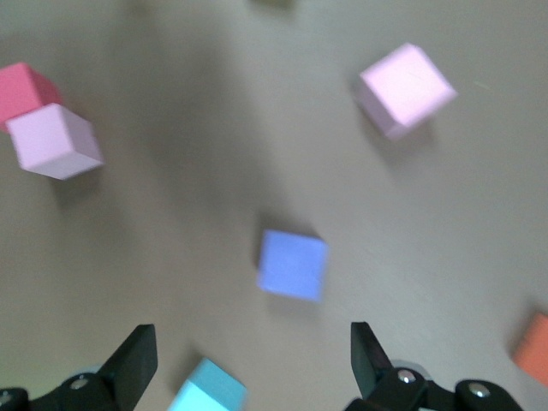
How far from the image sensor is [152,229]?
1.349 feet

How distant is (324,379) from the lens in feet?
1.224

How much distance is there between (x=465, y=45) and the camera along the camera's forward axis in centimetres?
37.9

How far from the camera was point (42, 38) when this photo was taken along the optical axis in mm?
451

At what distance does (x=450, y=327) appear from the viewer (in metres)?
0.359

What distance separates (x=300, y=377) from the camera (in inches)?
14.82

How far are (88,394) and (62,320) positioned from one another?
1.305 feet

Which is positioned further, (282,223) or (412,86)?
(282,223)

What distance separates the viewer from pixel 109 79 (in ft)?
1.424

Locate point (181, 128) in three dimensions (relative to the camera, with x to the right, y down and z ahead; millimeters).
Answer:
(-118, -98, 415)

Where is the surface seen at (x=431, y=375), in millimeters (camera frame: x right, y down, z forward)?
(170, 184, 358)

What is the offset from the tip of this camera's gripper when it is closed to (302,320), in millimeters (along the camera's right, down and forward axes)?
(42, 71, 217)

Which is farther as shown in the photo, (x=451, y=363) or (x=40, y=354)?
(x=40, y=354)

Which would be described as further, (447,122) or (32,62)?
(32,62)

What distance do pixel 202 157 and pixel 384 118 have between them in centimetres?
21.6

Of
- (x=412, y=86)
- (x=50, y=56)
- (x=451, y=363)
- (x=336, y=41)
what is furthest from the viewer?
(x=50, y=56)

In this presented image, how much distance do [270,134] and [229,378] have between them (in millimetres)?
286

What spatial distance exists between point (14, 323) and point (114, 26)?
16.14 inches

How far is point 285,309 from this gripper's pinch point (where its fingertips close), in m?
0.229

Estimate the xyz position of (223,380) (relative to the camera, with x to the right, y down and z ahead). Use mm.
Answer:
(-58, 190, 359)

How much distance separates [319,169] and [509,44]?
0.256 meters

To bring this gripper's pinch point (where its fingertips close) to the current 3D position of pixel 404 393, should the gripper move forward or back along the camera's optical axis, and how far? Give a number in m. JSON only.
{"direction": "back", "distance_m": 0.068}

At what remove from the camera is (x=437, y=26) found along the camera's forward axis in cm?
38.4

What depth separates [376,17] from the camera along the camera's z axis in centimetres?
39.4

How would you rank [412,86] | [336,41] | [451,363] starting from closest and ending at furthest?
[412,86], [451,363], [336,41]

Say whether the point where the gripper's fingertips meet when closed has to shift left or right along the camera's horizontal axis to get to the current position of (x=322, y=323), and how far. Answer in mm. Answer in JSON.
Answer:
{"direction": "right", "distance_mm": 64}

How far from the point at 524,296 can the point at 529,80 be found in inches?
9.43
